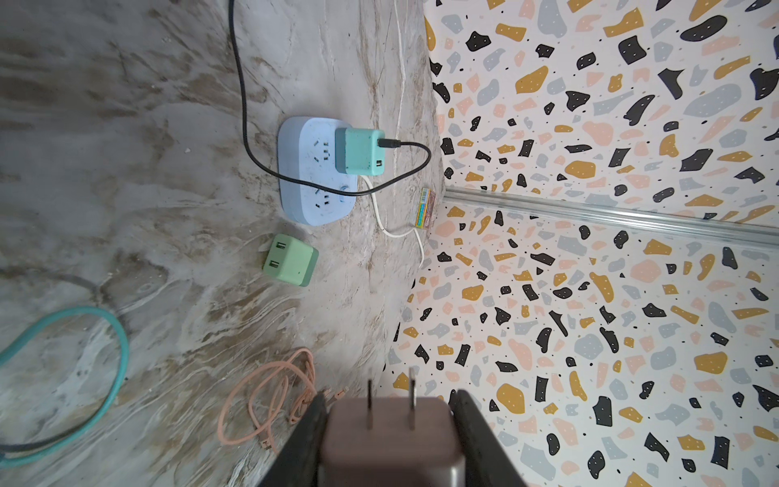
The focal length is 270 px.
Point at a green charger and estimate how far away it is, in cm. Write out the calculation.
Location: (291, 260)
Endpoints: (268, 252), (314, 269)
Size in pixels = sqrt((314 - 268)^2 + (269 - 252)^2) = 49 px
Physical size: about 4.8 cm
Distance = focal length * physical size / size in pixels = 270 * 4.8 / 49 = 26.4 cm
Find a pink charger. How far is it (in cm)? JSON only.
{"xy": [387, 433], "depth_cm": 7.7}
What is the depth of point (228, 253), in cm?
23.1
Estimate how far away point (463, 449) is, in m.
0.076
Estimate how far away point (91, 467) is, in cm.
17.6
